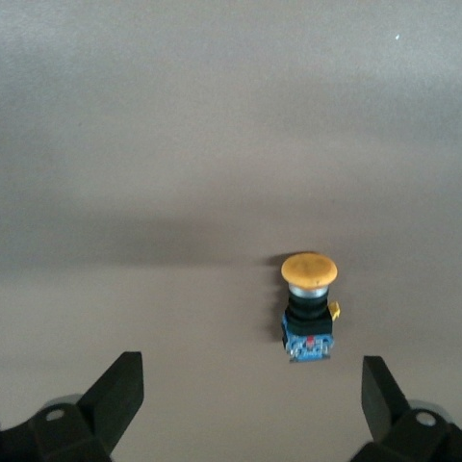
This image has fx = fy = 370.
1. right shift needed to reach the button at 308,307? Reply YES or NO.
YES.
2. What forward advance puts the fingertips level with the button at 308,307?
0.100 metres.
